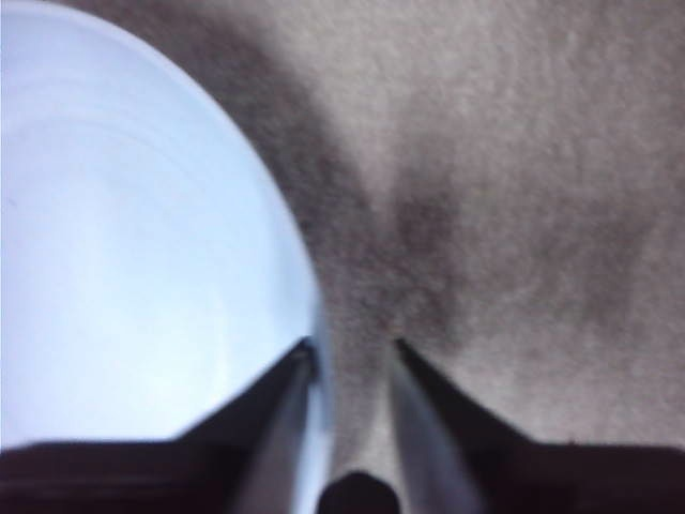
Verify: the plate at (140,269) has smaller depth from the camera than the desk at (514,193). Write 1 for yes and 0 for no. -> 0
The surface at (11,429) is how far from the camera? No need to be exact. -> 17 cm.
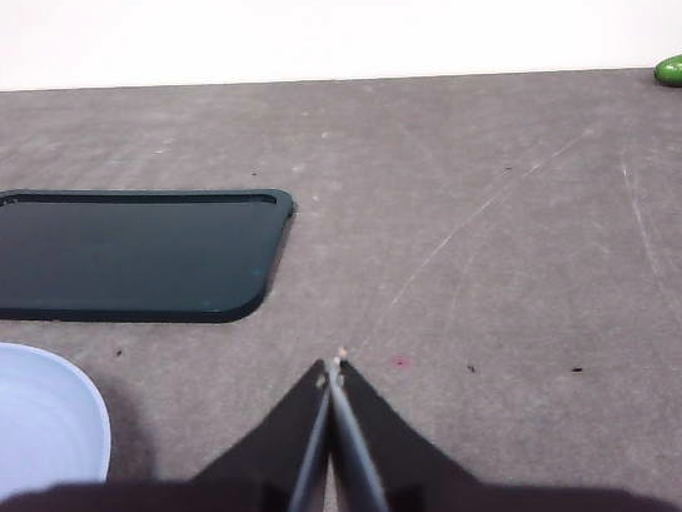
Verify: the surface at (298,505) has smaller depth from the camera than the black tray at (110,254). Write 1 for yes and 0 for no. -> 1
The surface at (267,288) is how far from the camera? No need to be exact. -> 37 cm.
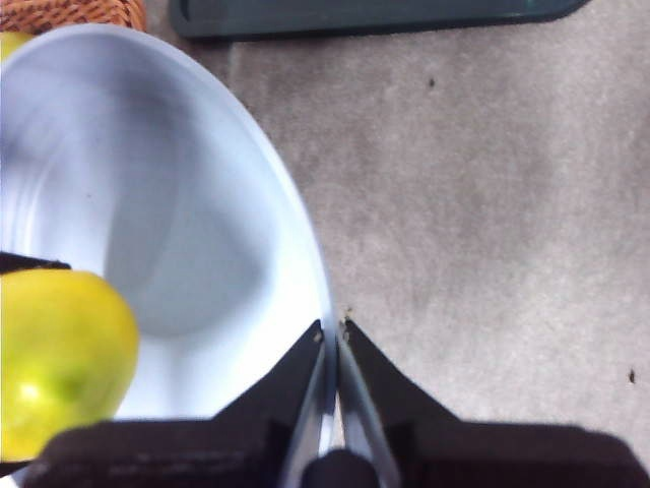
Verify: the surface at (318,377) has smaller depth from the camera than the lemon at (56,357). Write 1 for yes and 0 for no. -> 1
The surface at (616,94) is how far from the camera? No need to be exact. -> 20 cm.
